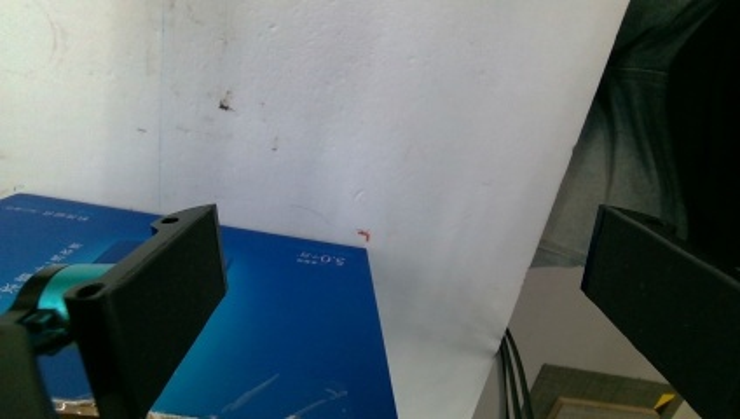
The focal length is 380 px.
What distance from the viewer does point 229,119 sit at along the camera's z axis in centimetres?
25.6

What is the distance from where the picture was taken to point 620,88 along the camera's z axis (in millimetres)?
399

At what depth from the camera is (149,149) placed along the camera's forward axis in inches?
10.14

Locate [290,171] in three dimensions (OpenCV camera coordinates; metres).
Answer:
(-0.057, -0.027, 0.273)

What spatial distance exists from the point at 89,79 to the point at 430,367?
1.135 feet

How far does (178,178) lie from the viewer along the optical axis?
0.266 m

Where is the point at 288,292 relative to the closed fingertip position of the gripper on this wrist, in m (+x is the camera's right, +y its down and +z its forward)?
(-0.057, 0.041, 0.107)

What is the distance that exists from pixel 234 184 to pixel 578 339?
1269mm

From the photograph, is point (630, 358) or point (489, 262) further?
point (630, 358)

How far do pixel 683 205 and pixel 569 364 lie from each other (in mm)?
1051

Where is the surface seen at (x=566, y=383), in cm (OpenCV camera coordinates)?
(65.6, 58.1, 125.9)

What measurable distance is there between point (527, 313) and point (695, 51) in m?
0.934

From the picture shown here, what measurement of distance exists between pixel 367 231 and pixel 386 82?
0.363ft

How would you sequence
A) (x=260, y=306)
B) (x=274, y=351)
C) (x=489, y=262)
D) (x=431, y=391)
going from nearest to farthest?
(x=274, y=351)
(x=260, y=306)
(x=489, y=262)
(x=431, y=391)

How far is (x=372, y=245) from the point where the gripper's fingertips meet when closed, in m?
0.188

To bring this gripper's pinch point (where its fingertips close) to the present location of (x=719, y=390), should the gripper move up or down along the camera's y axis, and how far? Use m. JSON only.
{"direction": "down", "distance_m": 0.023}

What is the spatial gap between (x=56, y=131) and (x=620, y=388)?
1.650 metres

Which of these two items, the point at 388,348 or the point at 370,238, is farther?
the point at 388,348

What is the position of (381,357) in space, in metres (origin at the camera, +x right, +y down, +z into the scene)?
(0.005, 0.072, 0.185)

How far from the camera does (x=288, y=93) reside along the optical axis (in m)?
0.255

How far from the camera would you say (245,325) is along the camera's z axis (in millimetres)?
186

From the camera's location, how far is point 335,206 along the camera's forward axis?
0.937 ft

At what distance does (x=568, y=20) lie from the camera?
0.845 ft

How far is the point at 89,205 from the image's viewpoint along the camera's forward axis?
262 mm

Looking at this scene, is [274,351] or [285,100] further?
[285,100]

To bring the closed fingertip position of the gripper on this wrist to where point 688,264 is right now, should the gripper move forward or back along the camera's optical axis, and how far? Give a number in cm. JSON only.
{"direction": "back", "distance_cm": 4.4}

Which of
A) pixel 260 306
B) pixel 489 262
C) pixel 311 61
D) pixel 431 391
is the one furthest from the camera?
pixel 431 391
